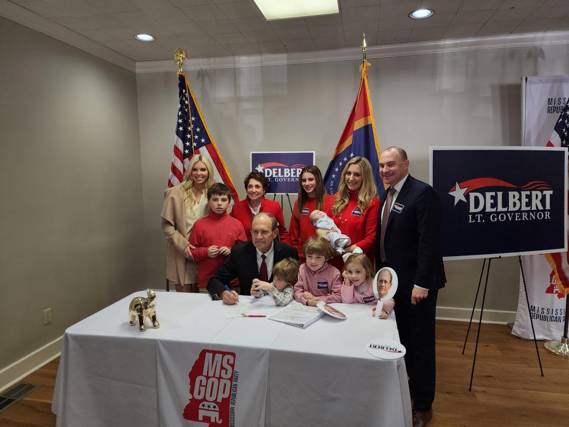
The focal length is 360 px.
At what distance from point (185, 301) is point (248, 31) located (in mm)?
2468

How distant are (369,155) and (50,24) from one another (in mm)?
3010

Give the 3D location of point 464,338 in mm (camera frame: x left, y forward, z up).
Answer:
(-1697, 3396, -1179)

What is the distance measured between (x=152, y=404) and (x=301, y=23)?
301cm

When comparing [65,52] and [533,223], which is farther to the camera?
[65,52]

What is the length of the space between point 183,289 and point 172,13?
7.59ft

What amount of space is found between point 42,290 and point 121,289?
1.06 metres

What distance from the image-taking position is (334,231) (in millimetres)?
2484

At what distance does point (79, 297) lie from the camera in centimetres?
348

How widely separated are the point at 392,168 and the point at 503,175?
104 cm

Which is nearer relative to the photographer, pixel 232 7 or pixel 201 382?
pixel 201 382

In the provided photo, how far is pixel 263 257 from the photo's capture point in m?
2.42

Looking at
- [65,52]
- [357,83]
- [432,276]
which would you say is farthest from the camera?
[357,83]

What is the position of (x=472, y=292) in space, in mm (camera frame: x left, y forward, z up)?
(-1990, 3828, -834)

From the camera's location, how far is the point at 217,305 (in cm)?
211

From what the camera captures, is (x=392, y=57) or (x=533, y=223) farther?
(x=392, y=57)

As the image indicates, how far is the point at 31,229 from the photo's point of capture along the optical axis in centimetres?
295

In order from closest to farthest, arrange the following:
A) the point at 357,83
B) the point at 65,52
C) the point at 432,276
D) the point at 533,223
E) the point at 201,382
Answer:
1. the point at 201,382
2. the point at 432,276
3. the point at 533,223
4. the point at 65,52
5. the point at 357,83

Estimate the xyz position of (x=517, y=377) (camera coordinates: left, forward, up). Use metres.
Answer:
(-1.77, 2.74, -1.24)

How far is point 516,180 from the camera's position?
104 inches

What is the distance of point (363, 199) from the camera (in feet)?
8.80

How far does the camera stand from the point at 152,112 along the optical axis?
434 cm

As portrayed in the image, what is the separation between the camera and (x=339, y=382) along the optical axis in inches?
59.0
